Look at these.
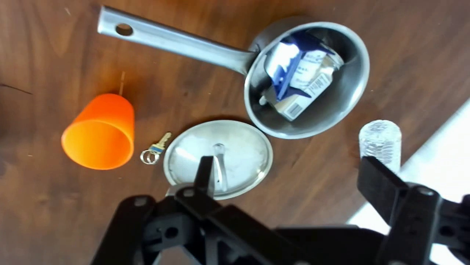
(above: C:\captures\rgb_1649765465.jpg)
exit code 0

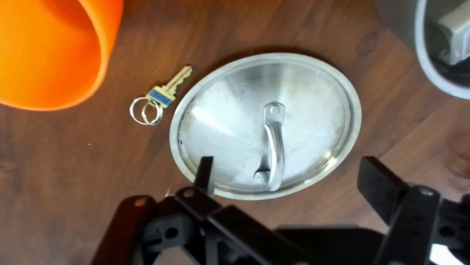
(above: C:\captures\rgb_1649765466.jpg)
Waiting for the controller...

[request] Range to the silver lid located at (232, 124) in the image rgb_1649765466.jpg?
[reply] 10.3 in
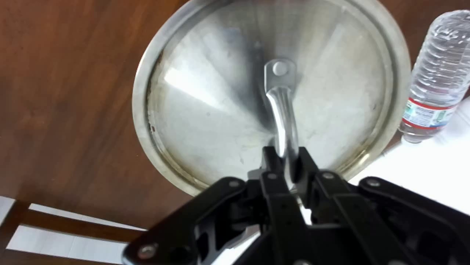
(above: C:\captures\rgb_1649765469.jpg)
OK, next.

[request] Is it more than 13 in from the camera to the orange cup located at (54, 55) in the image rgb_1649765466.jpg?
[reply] no
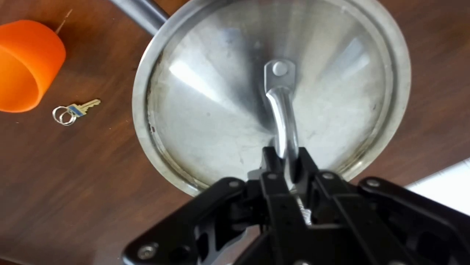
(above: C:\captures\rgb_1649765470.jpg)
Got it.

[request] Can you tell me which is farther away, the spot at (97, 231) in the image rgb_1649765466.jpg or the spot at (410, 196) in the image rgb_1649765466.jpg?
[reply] the spot at (97, 231) in the image rgb_1649765466.jpg
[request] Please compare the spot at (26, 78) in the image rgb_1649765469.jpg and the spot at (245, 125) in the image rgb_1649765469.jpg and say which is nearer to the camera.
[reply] the spot at (245, 125) in the image rgb_1649765469.jpg
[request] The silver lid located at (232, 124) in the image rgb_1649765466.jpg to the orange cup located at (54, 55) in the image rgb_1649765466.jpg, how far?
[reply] 5.8 in
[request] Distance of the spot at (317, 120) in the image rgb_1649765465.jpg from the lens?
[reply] 14.8 in
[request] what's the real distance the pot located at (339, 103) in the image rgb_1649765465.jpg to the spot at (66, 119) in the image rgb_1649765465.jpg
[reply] 15.0 in
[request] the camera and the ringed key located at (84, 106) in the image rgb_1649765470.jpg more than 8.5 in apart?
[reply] yes
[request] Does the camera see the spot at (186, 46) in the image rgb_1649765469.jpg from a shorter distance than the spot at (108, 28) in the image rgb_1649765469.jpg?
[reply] yes
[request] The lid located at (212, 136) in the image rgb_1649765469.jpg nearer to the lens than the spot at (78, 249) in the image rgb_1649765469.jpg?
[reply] yes
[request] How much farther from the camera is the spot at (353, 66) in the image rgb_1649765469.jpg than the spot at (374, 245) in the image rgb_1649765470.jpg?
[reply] 3.7 in
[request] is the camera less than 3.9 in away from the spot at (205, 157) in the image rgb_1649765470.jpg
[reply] no
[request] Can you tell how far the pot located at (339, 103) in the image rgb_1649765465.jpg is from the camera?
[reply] 14.3 in
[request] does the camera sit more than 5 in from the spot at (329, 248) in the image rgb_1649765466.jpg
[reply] no
